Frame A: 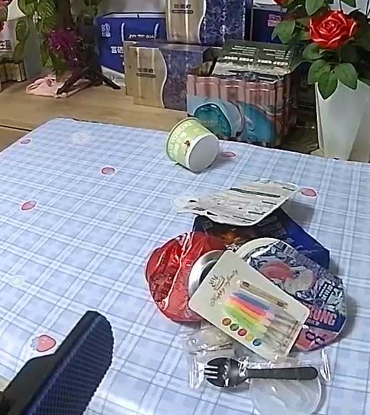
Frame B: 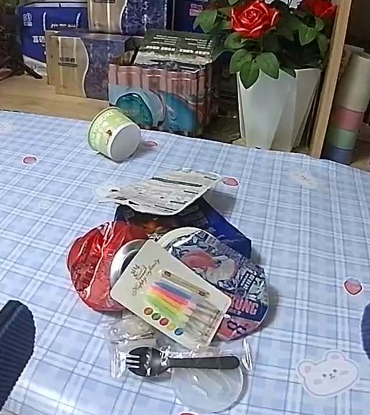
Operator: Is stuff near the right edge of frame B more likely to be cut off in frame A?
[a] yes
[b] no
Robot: a
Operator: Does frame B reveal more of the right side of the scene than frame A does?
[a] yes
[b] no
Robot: a
